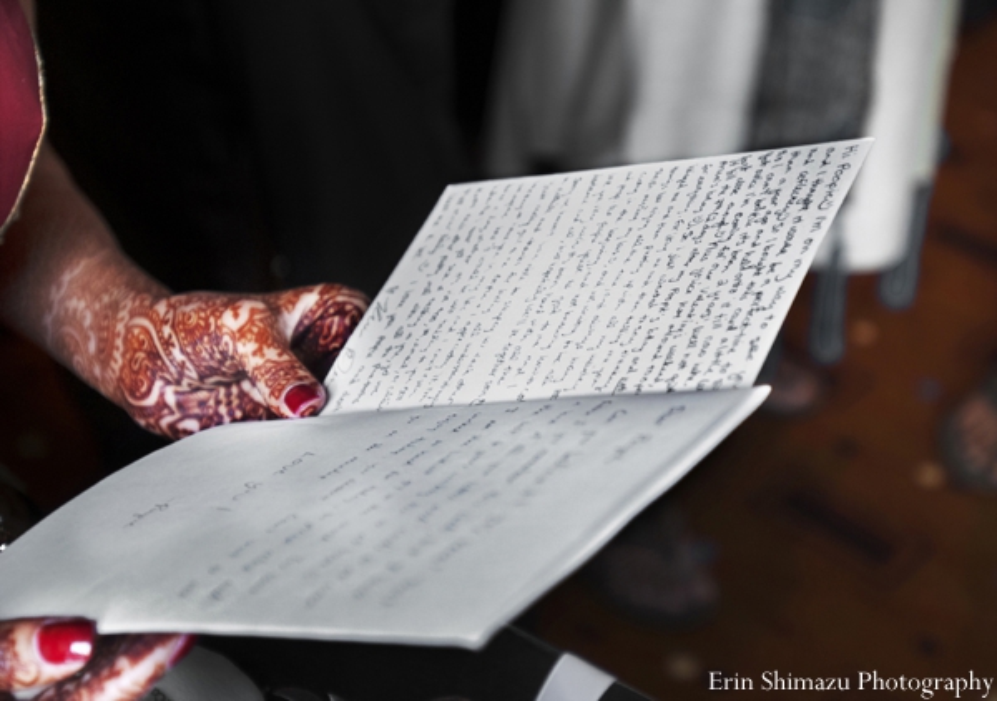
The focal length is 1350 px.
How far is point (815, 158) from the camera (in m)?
0.451
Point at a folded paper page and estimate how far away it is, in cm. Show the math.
Pixel: (599, 279)
Edges: (329, 374), (858, 170)
Span in pixels = √((858 - 329)² + (374 - 170)²) = 567 px
Real span ≈ 19.0 cm
Depth = focal length · real span / span in pixels = 1350 · 19.0 / 567 = 45.2 cm
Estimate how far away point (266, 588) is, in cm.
36.3
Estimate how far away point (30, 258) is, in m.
0.542
